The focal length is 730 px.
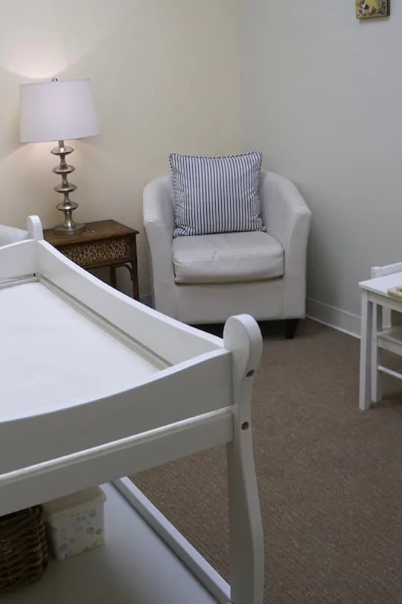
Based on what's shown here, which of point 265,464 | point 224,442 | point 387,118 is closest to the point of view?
point 224,442

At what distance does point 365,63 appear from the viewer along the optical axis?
3.28m

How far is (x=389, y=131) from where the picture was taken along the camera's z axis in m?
3.23

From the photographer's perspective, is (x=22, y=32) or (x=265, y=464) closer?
(x=265, y=464)

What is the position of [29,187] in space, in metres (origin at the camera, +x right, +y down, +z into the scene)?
(-0.91, -0.60, 3.83)

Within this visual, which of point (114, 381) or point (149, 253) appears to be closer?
point (114, 381)

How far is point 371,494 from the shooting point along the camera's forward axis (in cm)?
242

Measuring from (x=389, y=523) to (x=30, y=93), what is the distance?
2435mm

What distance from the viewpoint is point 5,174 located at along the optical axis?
375cm

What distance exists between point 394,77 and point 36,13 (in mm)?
1802

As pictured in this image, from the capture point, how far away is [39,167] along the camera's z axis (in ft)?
12.6

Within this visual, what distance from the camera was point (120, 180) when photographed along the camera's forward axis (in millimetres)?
4054

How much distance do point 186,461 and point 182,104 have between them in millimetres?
2233

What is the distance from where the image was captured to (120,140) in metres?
3.99

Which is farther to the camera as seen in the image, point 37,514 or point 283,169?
point 283,169

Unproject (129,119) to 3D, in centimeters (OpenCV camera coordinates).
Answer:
(-39, -100, 399)

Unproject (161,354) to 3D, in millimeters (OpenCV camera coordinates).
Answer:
(-77, 102, 1435)

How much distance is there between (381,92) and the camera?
10.6 ft

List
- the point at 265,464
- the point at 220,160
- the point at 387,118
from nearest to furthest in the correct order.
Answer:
the point at 265,464, the point at 387,118, the point at 220,160

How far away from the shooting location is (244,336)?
1199 millimetres

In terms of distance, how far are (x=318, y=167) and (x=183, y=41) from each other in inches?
42.6

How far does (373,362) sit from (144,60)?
2126mm

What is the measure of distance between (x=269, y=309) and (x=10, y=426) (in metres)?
2.59
